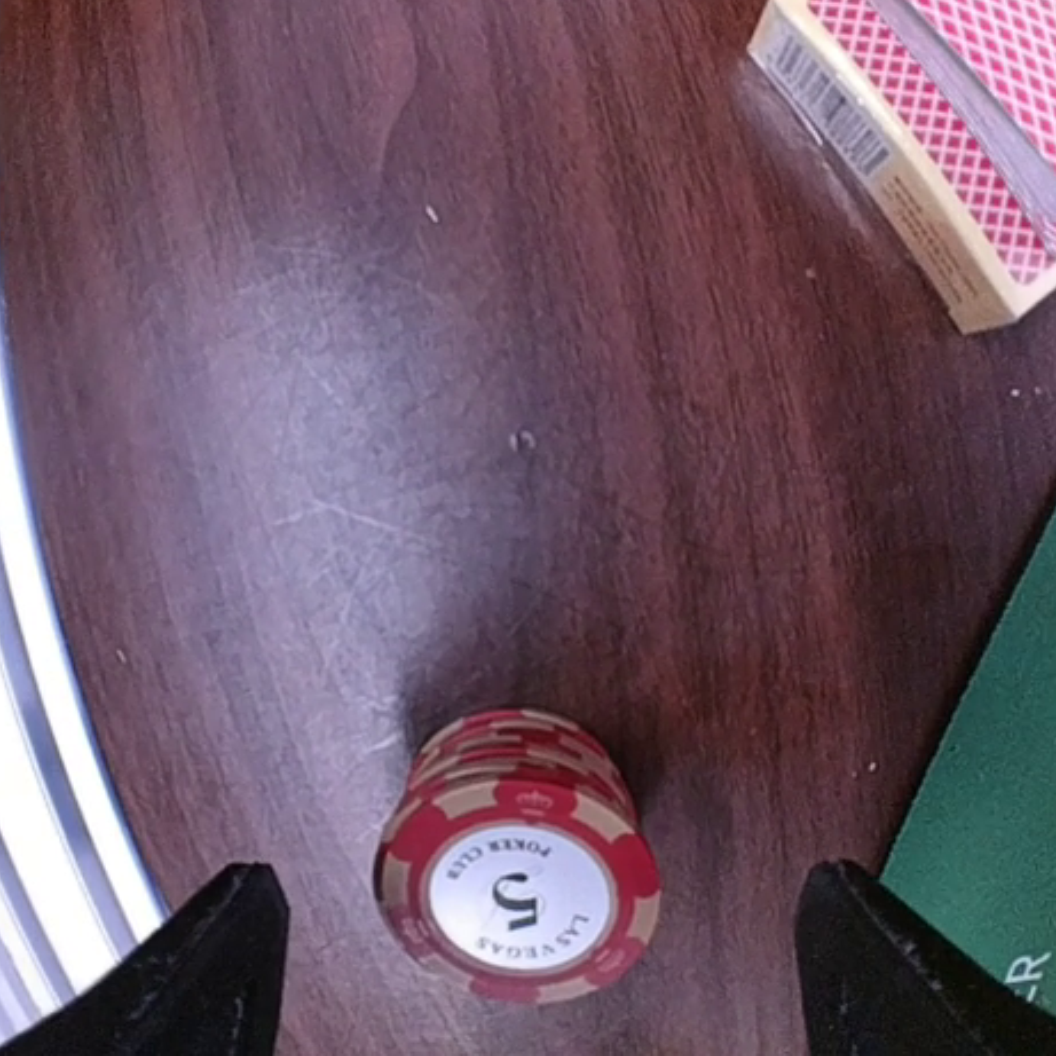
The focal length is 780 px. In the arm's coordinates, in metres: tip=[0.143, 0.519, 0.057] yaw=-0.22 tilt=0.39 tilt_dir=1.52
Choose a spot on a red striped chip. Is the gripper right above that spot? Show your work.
Red striped chip: pixel (514, 883)
Going straight down, the gripper lands at: (544, 896)
Gap right in the image ~ -0.005 m
Gap up in the image ~ 0.002 m
Image right, in the arm's axes = (cos(yaw), sin(yaw)) = (cos(-0.22), sin(-0.22)) = (0.976, -0.218)
Image up, in the arm's axes = (-sin(yaw), cos(yaw)) = (0.218, 0.976)
Move = gap right * image right + gap up * image up = -0.005 * (0.976, -0.218) + 0.002 * (0.218, 0.976) = (-0.004, 0.003) m
Target = tip + move = (0.143, 0.519) + (-0.004, 0.003) = (0.139, 0.522) m
Distance to move = sqrt((-0.004)**2 + 0.003**2) = 0.005 m
Lined up (within 0.02 m)? 0.005 < 0.02, so yes
